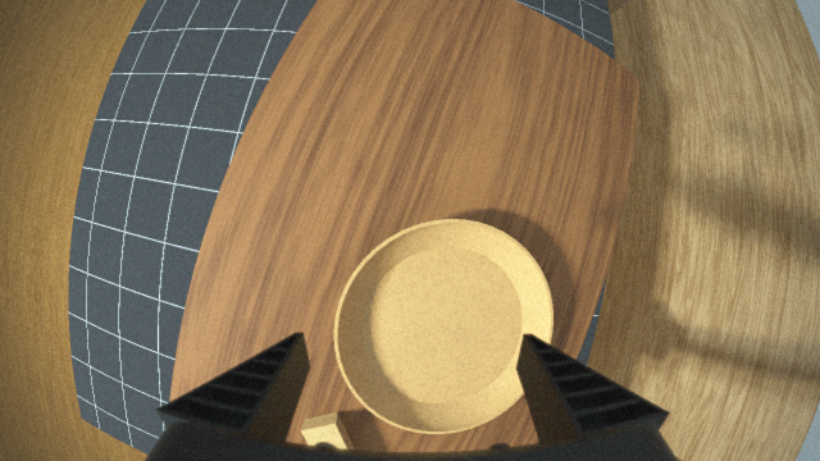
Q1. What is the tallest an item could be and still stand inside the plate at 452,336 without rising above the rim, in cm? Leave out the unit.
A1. 1.9

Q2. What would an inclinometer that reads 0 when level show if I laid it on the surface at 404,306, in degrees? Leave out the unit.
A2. 0

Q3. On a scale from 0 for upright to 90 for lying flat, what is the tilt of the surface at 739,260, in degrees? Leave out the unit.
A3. 0

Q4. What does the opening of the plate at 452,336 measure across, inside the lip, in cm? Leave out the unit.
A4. 17.7

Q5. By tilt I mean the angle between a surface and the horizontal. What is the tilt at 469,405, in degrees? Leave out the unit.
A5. 37

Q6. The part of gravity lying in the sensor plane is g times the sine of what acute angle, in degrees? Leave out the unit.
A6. 8

